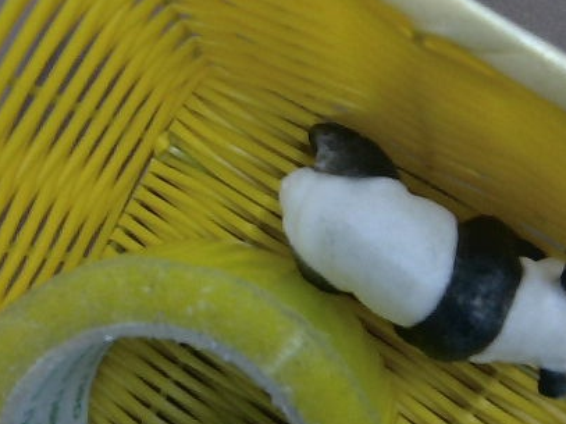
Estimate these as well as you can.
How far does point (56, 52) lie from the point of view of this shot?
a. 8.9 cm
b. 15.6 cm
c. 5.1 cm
b
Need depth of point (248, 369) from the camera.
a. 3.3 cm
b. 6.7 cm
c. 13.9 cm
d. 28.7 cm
c
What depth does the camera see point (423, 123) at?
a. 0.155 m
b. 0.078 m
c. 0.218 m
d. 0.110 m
a
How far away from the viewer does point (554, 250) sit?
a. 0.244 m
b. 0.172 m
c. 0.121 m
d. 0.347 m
b
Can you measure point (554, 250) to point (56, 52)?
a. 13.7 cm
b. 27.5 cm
a
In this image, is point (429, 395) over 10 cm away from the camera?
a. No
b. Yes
b
